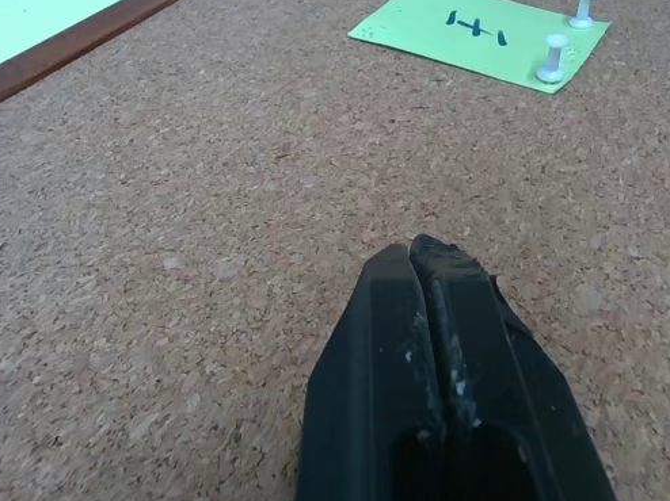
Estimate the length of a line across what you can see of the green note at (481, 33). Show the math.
Real size ≈ 7.3 cm
Edges: (380, 9), (584, 59)
Apparent size = √((584 − 380)² + (59 − 9)²) = 210 px
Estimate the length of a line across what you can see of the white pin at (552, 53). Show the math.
Real size ≈ 1.3 cm
Edges: (549, 83), (555, 35)
Apparent size = √((555 − 549)² + (83 − 35)²) = 48 px
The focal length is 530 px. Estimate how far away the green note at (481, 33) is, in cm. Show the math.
Distance from the camera = focal length × real size ÷ apparent size = 530 × 7.3 ÷ 210 = 18.4 cm
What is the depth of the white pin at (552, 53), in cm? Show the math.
Distance from the camera = focal length × real size ÷ apparent size = 530 × 1.3 ÷ 48 = 14.4 cm
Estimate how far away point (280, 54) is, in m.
0.172
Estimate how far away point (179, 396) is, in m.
0.094
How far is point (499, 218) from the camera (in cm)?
11.8
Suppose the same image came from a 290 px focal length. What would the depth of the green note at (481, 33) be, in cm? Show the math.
Distance from the camera = focal length × real size ÷ apparent size = 290 × 7.3 ÷ 210 = 10.1 cm
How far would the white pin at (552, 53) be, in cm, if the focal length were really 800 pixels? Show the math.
Distance from the camera = focal length × real size ÷ apparent size = 800 × 1.3 ÷ 48 = 21.7 cm
